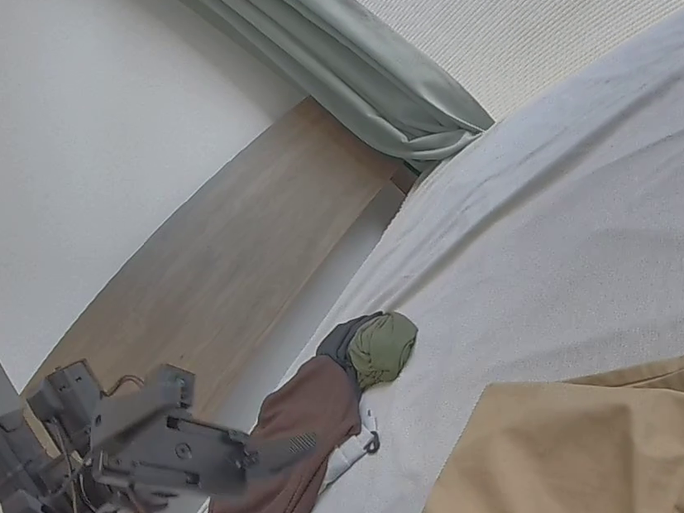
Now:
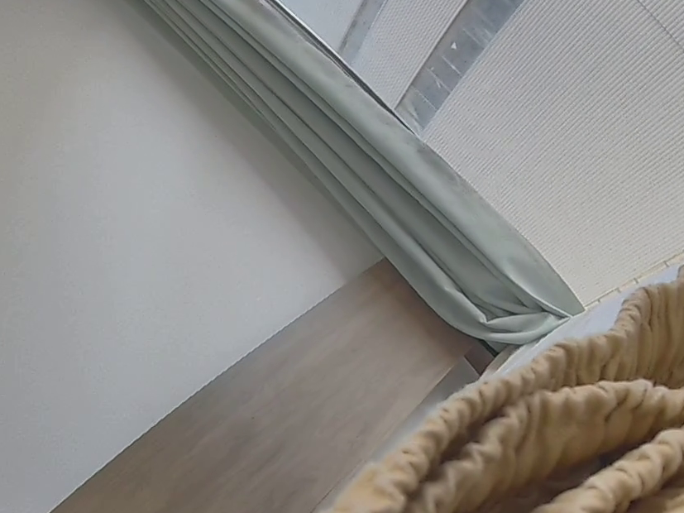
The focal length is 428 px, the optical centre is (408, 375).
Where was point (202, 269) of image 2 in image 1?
[139, 127]
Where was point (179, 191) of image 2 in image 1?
[103, 61]
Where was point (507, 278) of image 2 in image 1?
[424, 101]
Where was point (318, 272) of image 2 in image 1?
[247, 114]
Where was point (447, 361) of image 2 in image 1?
[376, 182]
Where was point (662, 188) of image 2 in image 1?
[558, 10]
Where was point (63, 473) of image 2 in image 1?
[47, 328]
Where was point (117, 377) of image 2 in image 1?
[80, 234]
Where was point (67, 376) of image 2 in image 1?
[33, 244]
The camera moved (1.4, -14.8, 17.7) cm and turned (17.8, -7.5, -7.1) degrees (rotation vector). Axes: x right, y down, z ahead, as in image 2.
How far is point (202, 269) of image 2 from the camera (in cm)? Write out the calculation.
Match in image 1: (139, 127)
Lens distortion: too large to triangulate
Depth ≈ 108.5 cm
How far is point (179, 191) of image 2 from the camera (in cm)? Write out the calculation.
Match in image 1: (103, 61)
Lens distortion: too large to triangulate
Depth ≈ 112.7 cm
